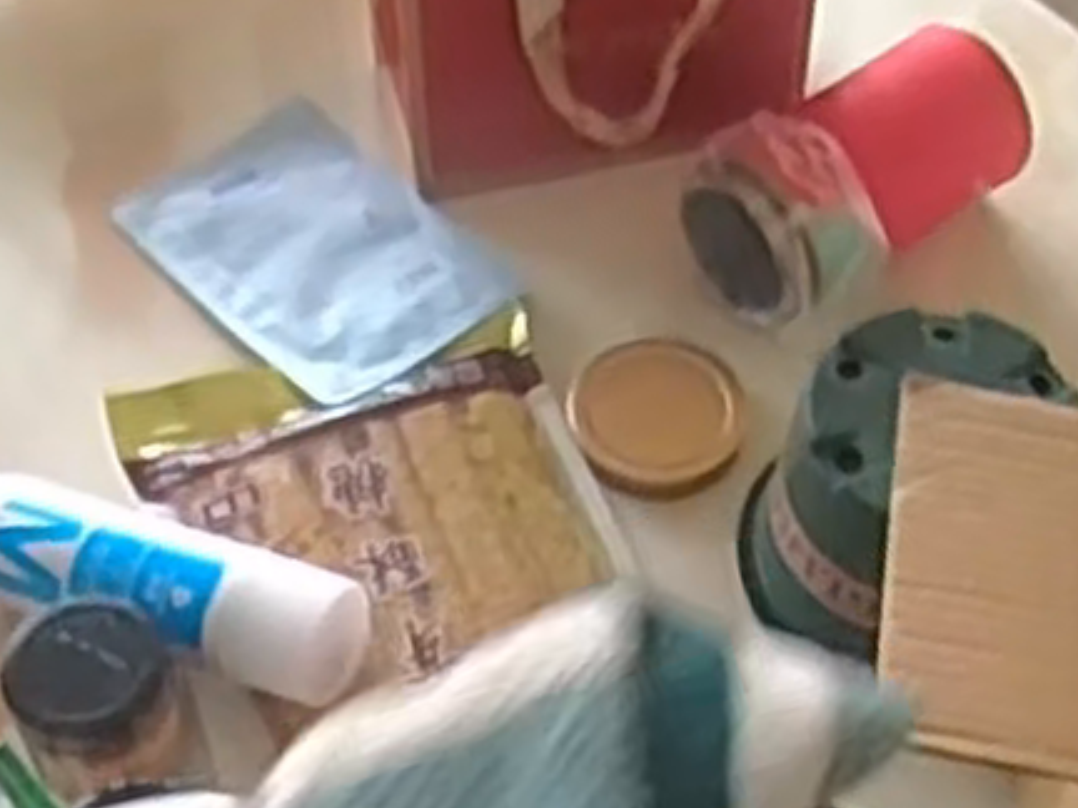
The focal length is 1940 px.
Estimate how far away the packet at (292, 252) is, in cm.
91.6
